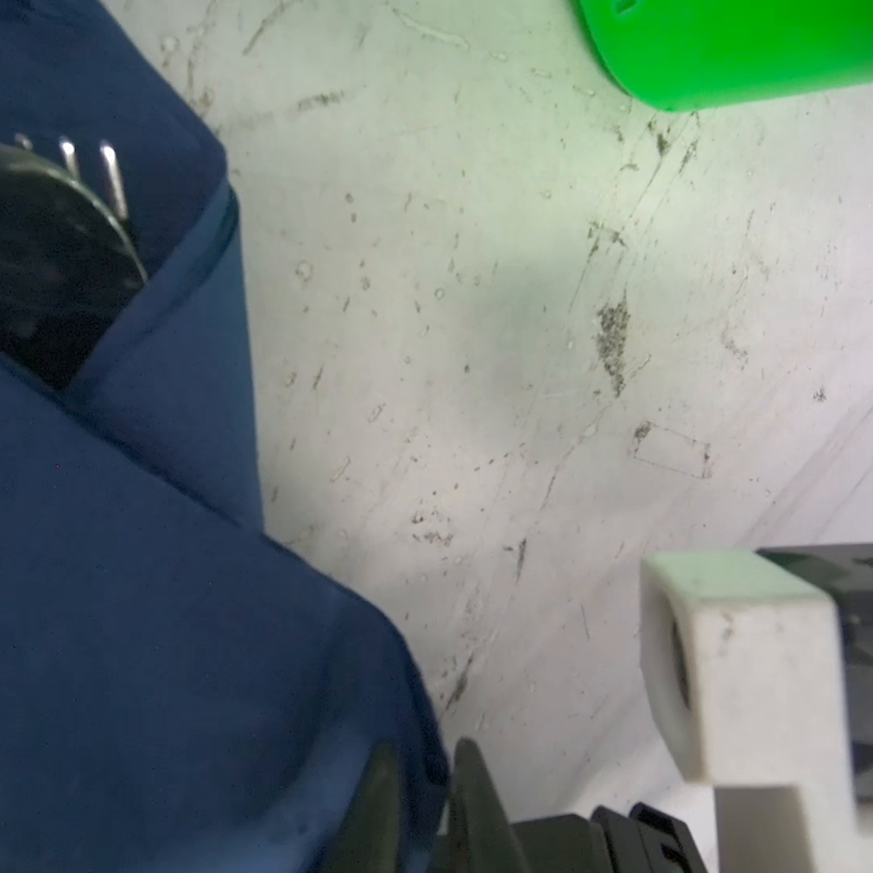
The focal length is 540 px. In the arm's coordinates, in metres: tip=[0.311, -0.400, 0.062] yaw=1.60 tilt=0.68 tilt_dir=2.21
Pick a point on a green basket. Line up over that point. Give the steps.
Green basket: at (691, 54)
Spot straight below the gripper: (331, 677)
Offset right in the picture ~ 0.078 m
Offset up in the picture ~ 0.140 m
Picture right, in the arm's axes = (cos(yaw), sin(yaw)) = (cos(1.60), sin(1.60)) = (-0.029, 1.000)
Picture up, in the arm's axes = (-sin(yaw), cos(yaw)) = (-1.000, -0.029)
Move = offset right * picture right + offset up * picture up = 0.078 * (-0.029, 1.000) + 0.140 * (-1.000, -0.029) = (-0.142, 0.074) m
New position = tip + move = (0.311, -0.400) + (-0.142, 0.074) = (0.169, -0.326) m
Length of the move = sqrt((-0.142)**2 + 0.074**2) = 0.160 m
Already lined up (within 0.02 m)? 0.160 >= 0.02, so no
